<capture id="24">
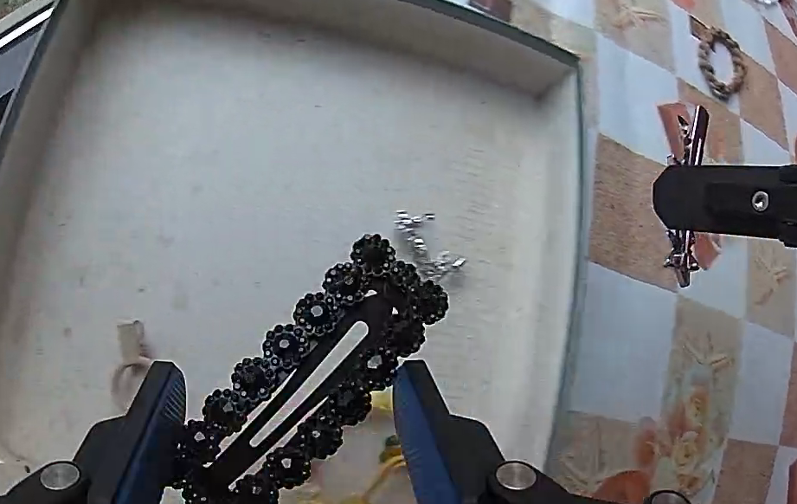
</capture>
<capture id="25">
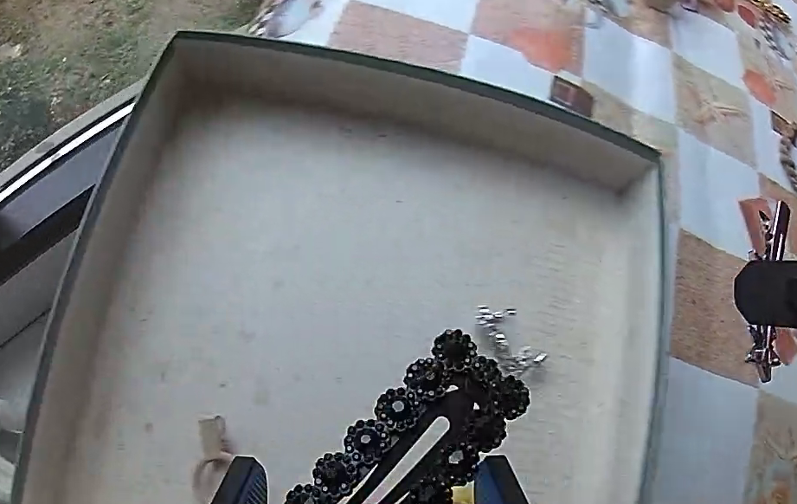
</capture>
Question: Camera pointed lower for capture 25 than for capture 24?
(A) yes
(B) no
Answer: B

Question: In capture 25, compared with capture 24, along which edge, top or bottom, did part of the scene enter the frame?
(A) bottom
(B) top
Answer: B

